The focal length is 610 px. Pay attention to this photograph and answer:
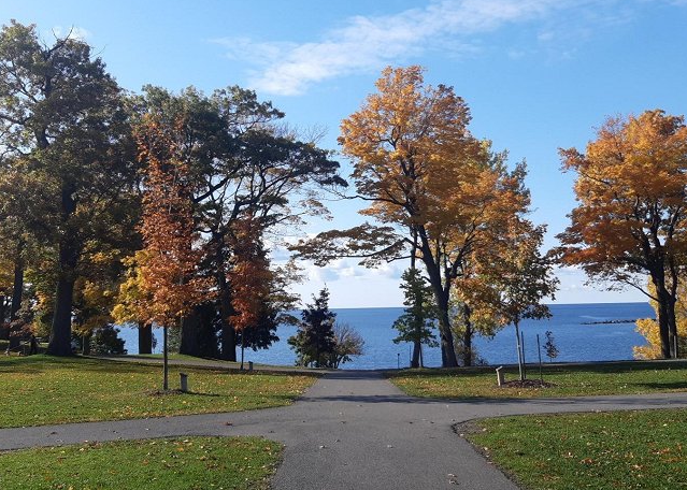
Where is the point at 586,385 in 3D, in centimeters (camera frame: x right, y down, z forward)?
(723, 417, 1835)

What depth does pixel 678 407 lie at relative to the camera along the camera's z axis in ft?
43.1

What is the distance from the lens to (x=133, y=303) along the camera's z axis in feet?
61.0

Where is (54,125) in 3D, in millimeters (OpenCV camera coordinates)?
(-13165, -5458, 27741)

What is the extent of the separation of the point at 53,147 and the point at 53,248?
21.2ft

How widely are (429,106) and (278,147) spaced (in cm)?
939

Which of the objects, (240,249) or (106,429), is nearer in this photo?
(106,429)

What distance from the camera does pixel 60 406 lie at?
14.2m

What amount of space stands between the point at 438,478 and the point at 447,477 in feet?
0.43

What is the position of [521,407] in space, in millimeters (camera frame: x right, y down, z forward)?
(4020, 3669, 13881)

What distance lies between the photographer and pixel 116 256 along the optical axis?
30.9 meters

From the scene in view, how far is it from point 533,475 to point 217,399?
1025cm

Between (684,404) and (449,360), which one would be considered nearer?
(684,404)

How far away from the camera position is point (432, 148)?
88.5 feet

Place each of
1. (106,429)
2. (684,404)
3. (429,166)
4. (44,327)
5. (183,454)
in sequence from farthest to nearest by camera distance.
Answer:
(44,327), (429,166), (684,404), (106,429), (183,454)

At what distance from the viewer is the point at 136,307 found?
18.4 metres

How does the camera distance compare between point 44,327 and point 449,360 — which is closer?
point 449,360

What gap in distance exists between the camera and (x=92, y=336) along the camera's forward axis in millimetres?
50339

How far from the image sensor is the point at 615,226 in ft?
94.3

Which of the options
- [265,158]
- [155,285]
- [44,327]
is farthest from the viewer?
[44,327]

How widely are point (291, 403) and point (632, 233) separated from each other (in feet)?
68.6

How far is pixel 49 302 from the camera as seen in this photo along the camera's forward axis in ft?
131

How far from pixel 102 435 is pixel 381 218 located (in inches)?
797
